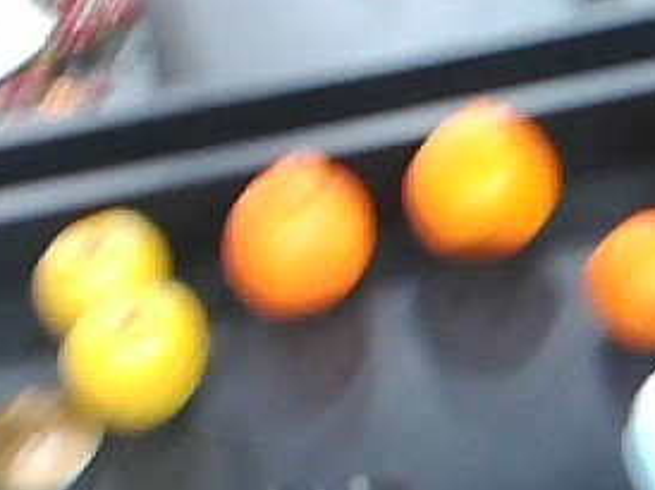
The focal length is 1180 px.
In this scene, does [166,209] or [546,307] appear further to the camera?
[166,209]

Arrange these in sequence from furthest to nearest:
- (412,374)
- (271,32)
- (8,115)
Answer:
(271,32) > (8,115) > (412,374)

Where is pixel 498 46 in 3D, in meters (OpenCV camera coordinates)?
(0.131, -0.151, 0.906)

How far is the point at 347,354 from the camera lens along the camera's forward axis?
0.74 meters

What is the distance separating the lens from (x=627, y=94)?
82.2cm

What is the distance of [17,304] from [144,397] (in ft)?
0.65

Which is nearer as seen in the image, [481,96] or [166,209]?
[166,209]

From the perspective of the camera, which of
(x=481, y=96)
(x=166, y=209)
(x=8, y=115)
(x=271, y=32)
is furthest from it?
(x=271, y=32)

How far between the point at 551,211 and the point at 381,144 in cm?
12.6

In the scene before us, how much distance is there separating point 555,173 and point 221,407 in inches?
12.13

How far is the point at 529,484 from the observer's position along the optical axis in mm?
633

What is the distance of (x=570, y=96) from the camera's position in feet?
2.70

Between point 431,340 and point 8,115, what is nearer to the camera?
point 431,340

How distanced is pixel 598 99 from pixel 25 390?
43.3cm

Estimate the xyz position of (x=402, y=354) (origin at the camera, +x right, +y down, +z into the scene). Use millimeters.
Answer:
(47, 69, 731)

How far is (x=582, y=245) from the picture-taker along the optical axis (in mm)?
799

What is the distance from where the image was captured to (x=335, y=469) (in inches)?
25.99

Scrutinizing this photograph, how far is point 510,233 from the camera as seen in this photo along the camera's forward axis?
29.85 inches

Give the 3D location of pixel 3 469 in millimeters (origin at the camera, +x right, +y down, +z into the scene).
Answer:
(-185, 129, 676)

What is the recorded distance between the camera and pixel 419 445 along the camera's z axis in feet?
2.19

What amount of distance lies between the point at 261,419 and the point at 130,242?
0.15m

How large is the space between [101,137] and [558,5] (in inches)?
17.42

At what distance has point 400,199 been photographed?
84.6 centimetres
